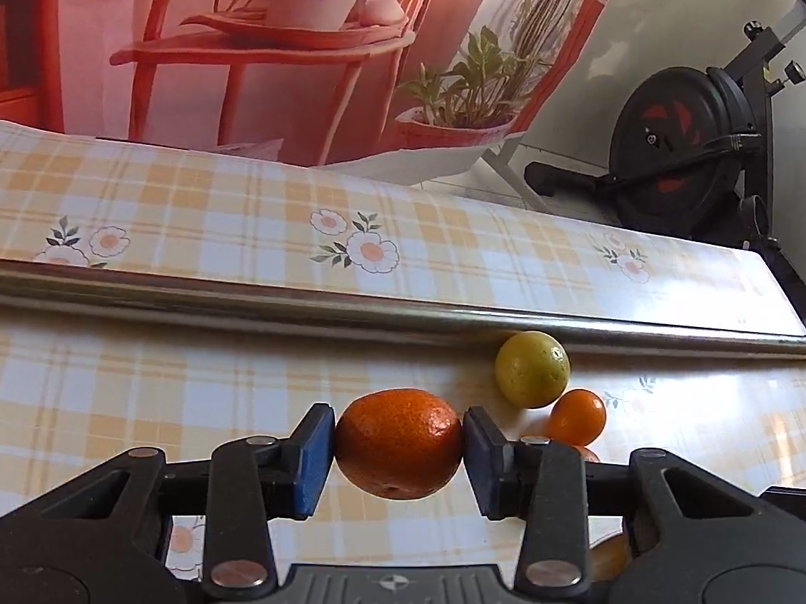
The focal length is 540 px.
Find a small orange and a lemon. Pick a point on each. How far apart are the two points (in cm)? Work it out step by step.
Small orange: pixel (395, 440), depth ≈ 13.4 cm
Lemon: pixel (530, 366), depth ≈ 30.3 cm
Offset across the image ≈ 7.9 cm
Depth offset = 30.3 - 13.4 = 16.9 cm
Straight-line distance = √(offset across the image² + depth offset²) = √(7.9² + 16.9²) = 18.7 cm
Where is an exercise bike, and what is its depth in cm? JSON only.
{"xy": [692, 143], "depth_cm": 113.6}
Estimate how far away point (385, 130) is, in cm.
90.6
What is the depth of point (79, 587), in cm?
5.0
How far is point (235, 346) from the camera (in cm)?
29.0
